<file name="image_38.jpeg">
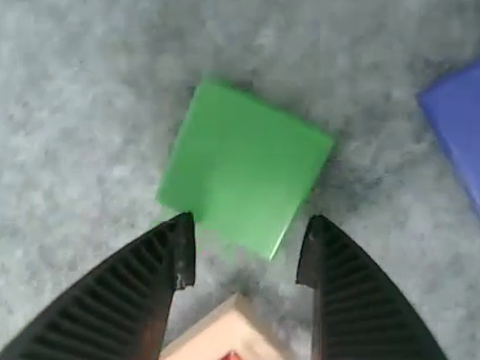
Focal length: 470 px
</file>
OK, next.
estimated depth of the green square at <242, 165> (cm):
12.2
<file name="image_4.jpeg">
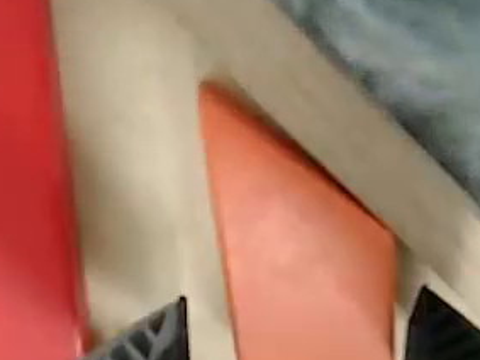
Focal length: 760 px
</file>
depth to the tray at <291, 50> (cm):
9.6
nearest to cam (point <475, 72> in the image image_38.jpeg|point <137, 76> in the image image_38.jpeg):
point <475, 72> in the image image_38.jpeg
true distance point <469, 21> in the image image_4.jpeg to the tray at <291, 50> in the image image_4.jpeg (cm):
2.6
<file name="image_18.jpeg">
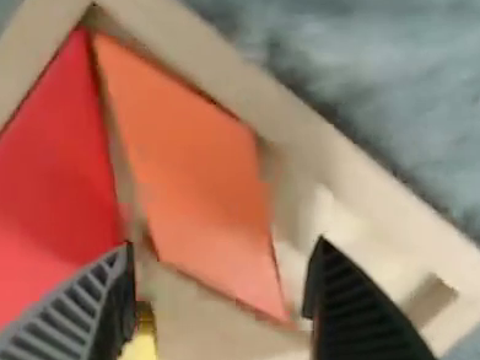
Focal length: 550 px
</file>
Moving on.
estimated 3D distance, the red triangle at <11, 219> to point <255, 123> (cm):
5.8
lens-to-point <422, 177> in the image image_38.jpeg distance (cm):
12.2
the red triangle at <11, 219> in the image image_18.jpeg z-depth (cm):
12.0
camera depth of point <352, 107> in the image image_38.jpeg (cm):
12.1
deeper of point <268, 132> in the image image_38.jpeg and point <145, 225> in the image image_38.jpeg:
point <145, 225> in the image image_38.jpeg
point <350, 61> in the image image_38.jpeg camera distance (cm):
11.8
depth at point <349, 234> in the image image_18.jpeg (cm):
13.4
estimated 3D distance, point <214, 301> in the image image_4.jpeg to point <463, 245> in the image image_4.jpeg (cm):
4.0
